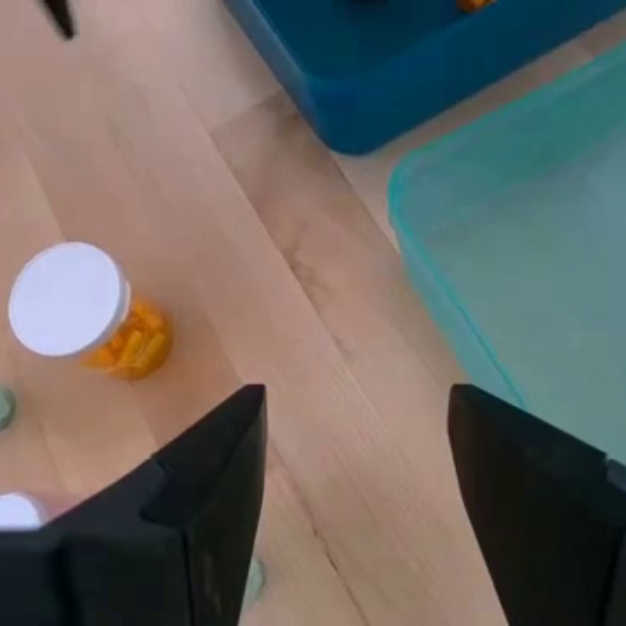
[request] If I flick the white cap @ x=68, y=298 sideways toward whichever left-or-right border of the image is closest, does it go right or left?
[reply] left
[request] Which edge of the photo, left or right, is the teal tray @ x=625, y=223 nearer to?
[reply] right
